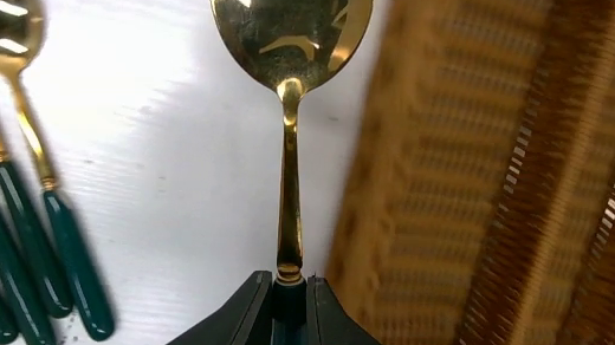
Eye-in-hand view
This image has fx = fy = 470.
Determine the distance from the dark green handle @ (90, 299) to the spoon @ (293, 6). (in centimeters) Leave out the unit.
Answer:
18.4
Which is more close to camera, the spoon @ (293, 6) or the dark green handle @ (90, 299)?
Answer:
spoon
Please estimate the real-world length of the dark green handle @ (90, 299), taking its longest visible dimension. (in centimeters) Leave out the unit.
Answer:
8.1
